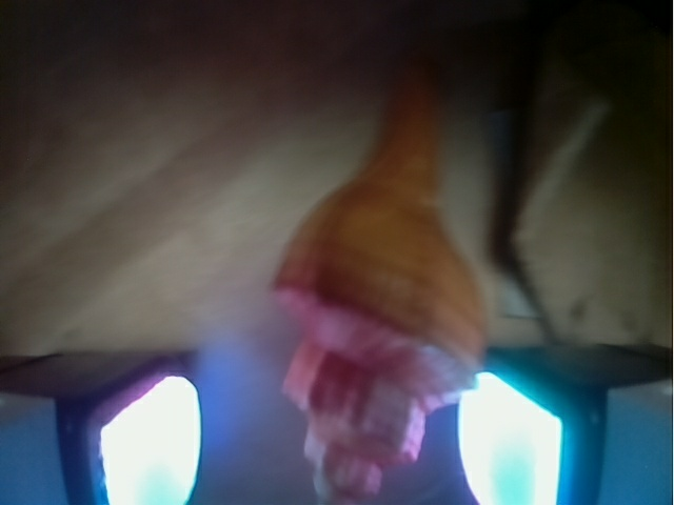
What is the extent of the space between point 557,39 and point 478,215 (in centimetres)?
5.0

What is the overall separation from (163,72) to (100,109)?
0.054ft

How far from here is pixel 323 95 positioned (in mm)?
79

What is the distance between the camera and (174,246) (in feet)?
0.248

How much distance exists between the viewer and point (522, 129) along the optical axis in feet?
0.273

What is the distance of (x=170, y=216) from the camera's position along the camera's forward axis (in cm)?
7.6

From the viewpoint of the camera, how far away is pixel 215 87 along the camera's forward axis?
0.075 m

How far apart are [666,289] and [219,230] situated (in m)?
0.116

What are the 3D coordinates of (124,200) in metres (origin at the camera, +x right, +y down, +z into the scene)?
(-0.043, -0.013, 0.075)

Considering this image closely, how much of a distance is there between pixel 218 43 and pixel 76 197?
1.82 inches

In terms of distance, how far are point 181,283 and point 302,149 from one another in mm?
40

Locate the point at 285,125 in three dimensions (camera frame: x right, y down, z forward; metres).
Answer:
(-0.008, -0.030, 0.079)

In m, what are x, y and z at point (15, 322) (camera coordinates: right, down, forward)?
(-0.067, 0.014, 0.070)

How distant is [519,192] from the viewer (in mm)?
82

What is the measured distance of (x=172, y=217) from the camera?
7.6cm

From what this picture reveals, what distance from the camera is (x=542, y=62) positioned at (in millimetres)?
82

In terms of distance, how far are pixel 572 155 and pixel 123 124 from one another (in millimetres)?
105

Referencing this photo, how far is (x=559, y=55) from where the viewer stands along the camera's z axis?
0.081 meters
